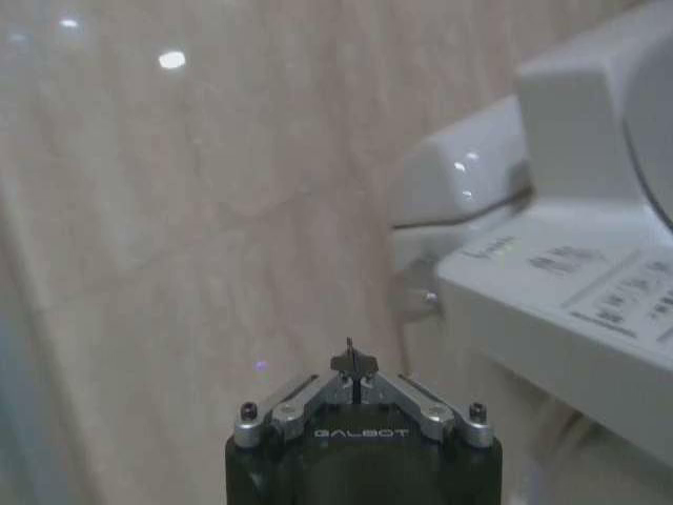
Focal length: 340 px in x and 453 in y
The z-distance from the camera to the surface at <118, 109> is 29 cm.
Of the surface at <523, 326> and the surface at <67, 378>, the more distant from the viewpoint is the surface at <67, 378>.
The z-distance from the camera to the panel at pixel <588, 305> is 16 cm.
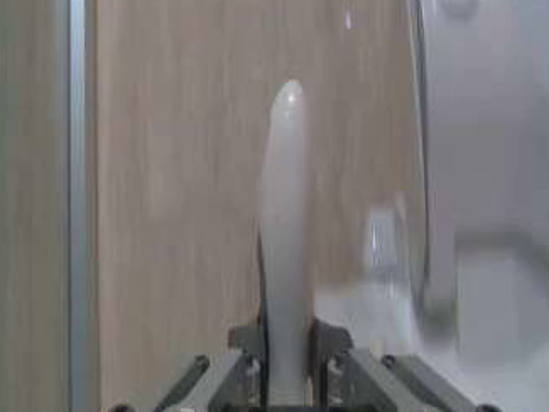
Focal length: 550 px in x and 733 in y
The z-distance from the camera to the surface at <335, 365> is 18 cm.
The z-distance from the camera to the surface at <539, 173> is 46 cm.
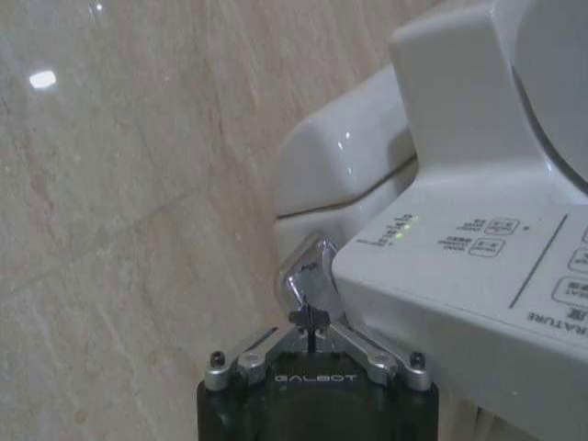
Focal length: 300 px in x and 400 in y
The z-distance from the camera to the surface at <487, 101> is 18 cm.
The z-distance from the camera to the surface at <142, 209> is 43 cm.
